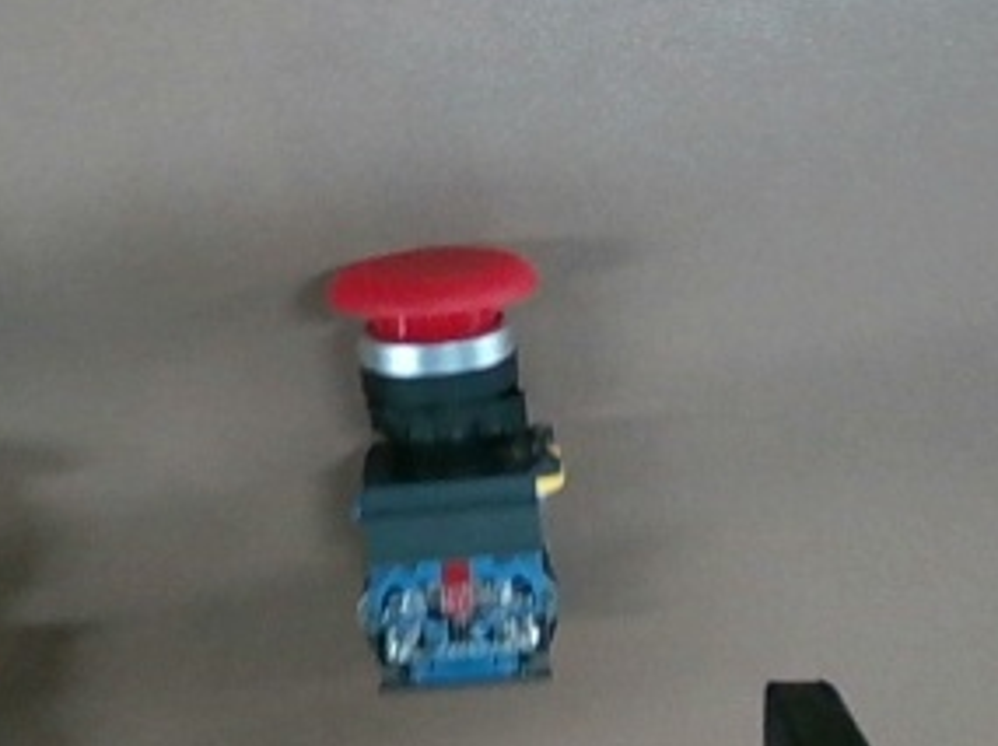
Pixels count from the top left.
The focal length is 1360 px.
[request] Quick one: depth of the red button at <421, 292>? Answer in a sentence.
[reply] The photo places the red button at <421, 292> at a depth of 0.253 metres.
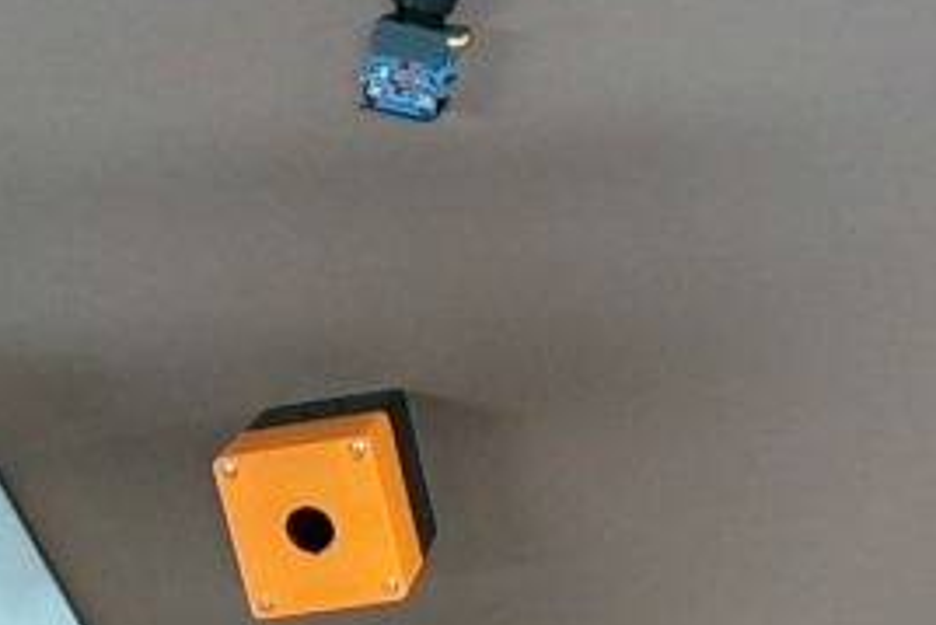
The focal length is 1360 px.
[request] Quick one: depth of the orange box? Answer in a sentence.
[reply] The photo places the orange box at a depth of 0.588 metres.
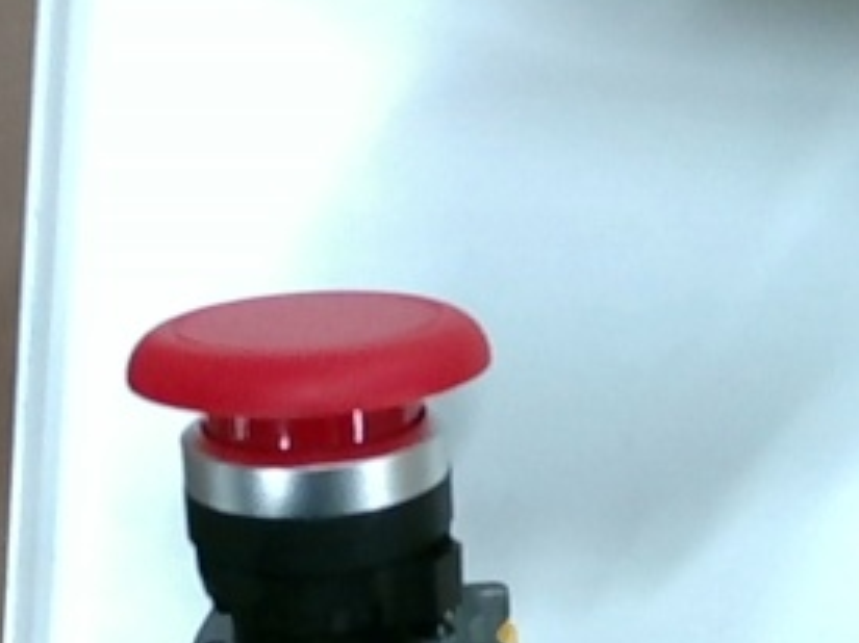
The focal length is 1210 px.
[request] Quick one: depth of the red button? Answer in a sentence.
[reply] The photo places the red button at a depth of 0.129 metres.
